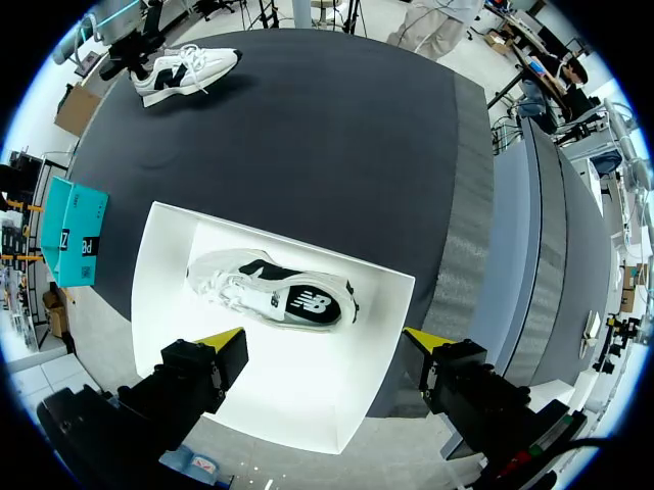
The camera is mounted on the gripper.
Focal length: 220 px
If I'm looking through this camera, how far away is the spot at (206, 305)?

369 millimeters.

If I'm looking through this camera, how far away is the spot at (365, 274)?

377 millimeters.

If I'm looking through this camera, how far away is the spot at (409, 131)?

393 millimeters.

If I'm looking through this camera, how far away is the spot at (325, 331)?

290 millimeters.

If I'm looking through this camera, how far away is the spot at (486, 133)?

399 millimeters.

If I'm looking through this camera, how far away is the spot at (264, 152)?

387 millimeters.

